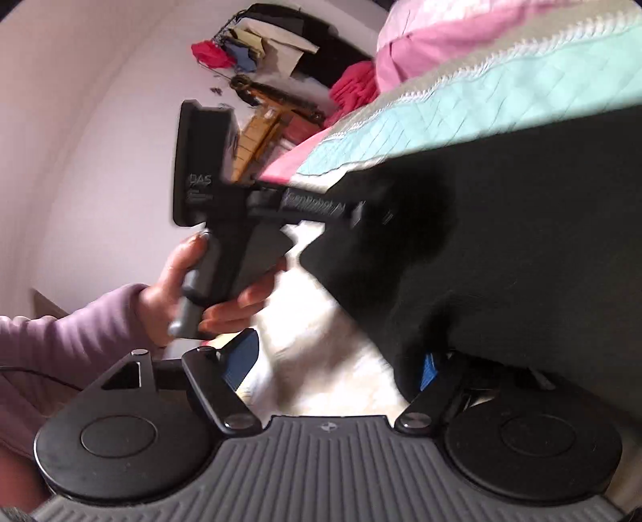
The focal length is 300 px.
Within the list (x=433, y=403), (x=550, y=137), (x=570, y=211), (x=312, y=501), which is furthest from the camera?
(x=550, y=137)

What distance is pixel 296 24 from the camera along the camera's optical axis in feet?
5.180

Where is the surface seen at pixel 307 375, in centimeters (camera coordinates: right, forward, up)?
(-1.5, 22.6, -8.9)

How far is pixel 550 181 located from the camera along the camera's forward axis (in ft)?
0.341

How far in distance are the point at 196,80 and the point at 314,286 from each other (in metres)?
2.159

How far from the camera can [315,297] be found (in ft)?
0.949

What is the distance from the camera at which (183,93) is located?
173.3 centimetres

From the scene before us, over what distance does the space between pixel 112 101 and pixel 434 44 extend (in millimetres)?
2210

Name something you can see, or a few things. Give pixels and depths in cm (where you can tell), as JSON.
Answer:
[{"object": "pants", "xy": [501, 240]}, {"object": "purple sleeve", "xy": [60, 341]}, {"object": "cluttered wooden shelf", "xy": [261, 133], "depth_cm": 185.7}]

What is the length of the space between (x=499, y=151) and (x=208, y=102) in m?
2.184

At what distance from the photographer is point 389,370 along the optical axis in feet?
0.493

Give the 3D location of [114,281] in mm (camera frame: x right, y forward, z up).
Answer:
(-1605, 1860, -149)

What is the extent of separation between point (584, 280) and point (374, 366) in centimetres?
12.1

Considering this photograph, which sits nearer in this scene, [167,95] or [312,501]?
[312,501]

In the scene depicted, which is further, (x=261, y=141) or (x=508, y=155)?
(x=261, y=141)

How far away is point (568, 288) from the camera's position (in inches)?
3.03

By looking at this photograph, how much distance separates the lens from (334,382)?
0.619 ft

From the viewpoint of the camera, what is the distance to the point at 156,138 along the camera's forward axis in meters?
1.759
